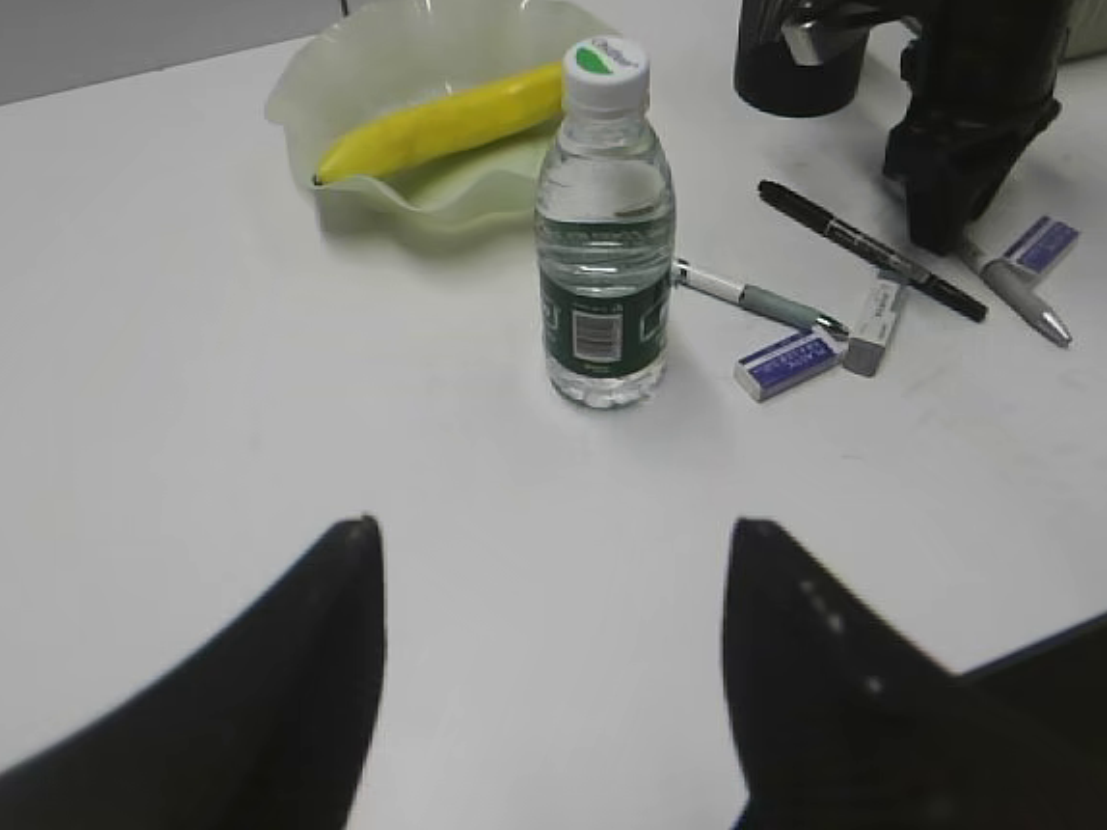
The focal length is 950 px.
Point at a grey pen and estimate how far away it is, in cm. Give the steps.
Location: (999, 275)
Endpoints: (963, 238), (1069, 344)
Size in the image = sqrt((1069 - 963)**2 + (344 - 238)**2) = 150 px
Actual size ~ 7.8 cm
Depth = focal length * actual size / size in the image = 950 * 7.8 / 150 = 49.4 cm
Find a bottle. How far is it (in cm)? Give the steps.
Location: (604, 203)
Endpoints: (537, 222), (674, 222)
Size in the image = 674 - 537 = 137 px
Actual size ~ 5.5 cm
Depth = focal length * actual size / size in the image = 950 * 5.5 / 137 = 38.1 cm
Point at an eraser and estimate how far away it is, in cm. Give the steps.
Location: (776, 367)
Endpoints: (742, 384), (835, 341)
Size in the image = sqrt((835 - 742)**2 + (384 - 341)**2) = 102 px
Actual size ~ 5.1 cm
Depth = focal length * actual size / size in the image = 950 * 5.1 / 102 = 47.5 cm
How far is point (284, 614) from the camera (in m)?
0.09
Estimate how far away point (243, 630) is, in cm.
8.9
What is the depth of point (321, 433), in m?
0.45
